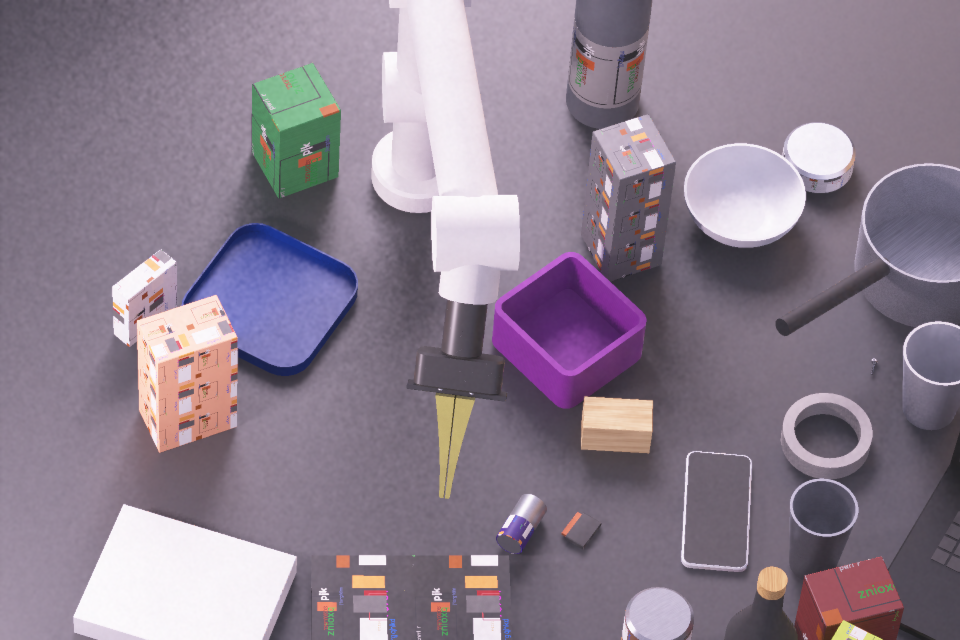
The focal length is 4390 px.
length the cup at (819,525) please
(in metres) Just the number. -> 0.10
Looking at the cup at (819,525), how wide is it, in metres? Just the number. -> 0.07
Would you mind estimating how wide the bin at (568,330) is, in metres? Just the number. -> 0.15
